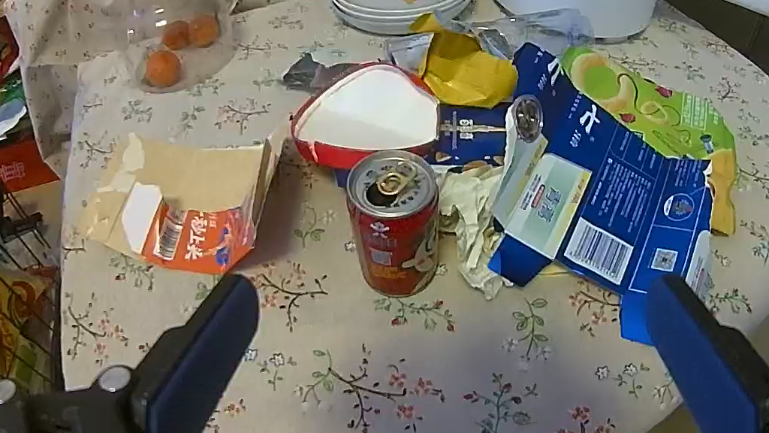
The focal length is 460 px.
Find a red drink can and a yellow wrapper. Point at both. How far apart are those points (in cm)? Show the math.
Red drink can: at (393, 232), depth ≈ 23.7 cm
Yellow wrapper: at (467, 63), depth ≈ 37.2 cm
Gap in the image plane ≈ 12.1 cm
Depth gap = 37.2 - 23.7 = 13.5 cm
Total distance = √(gap in the image plane² + depth gap²) = √(12.1² + 13.5²) = 18.1 cm
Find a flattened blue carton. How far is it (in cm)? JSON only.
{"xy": [602, 202], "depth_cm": 30.7}
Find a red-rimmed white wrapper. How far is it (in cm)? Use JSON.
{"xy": [369, 119], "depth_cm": 35.9}
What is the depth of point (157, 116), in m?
0.398
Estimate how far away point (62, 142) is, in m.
0.583
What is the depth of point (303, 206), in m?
0.335
